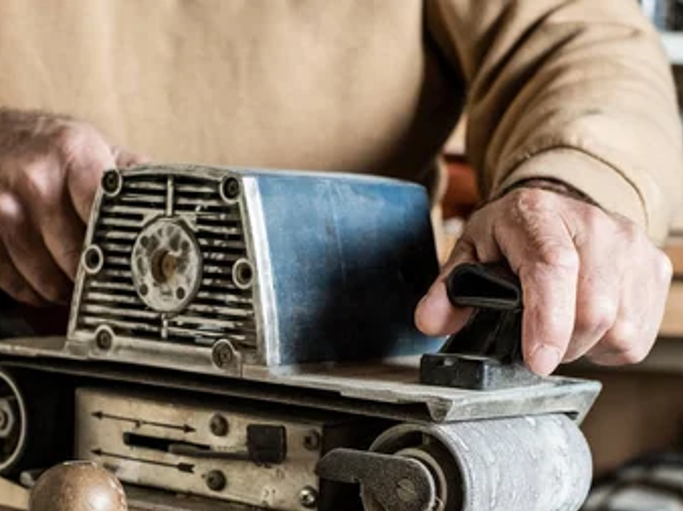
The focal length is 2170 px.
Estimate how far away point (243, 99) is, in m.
1.507
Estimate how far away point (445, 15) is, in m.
1.486
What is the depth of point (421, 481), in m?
1.081
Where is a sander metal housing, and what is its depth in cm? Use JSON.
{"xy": [271, 366], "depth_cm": 113.5}
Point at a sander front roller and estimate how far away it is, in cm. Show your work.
Location: (467, 479)
Endpoints: (322, 475), (591, 467)
Apparent span = √((591 - 322)² + (475 - 467)²) = 269 px
Physical span ≈ 13.6 cm
Depth = focal length · physical span / apparent span = 2170 · 13.6 / 269 = 109.7 cm
